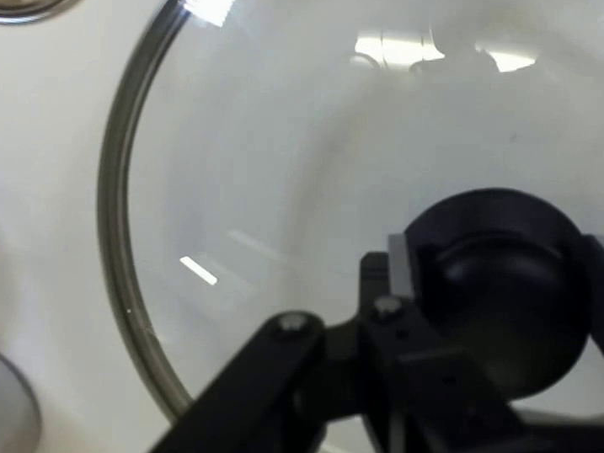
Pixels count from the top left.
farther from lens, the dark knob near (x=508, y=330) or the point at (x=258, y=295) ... the point at (x=258, y=295)
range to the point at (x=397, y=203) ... 25 cm
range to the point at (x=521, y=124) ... 23 cm
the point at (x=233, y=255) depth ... 27 cm
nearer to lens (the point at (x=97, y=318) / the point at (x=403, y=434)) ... the point at (x=403, y=434)
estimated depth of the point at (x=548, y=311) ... 15 cm
